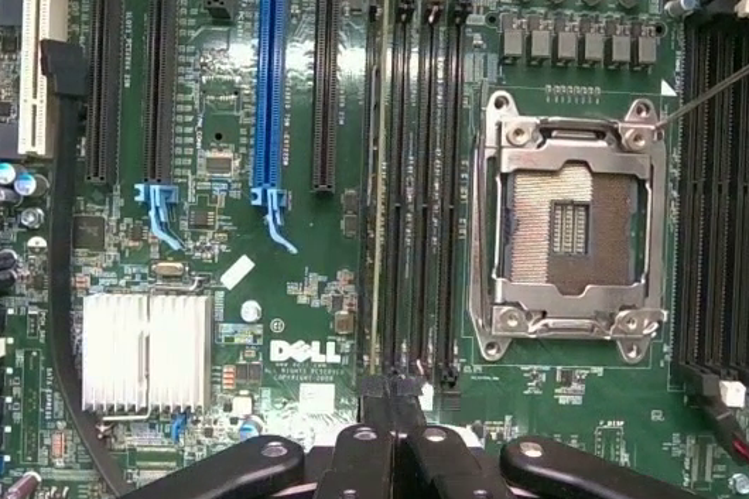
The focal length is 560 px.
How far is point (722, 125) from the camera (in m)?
0.214
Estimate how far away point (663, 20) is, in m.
0.217
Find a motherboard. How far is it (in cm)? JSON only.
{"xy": [373, 146], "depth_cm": 20.9}
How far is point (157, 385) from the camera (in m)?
0.202
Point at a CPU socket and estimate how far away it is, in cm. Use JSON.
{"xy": [567, 190], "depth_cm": 21.3}
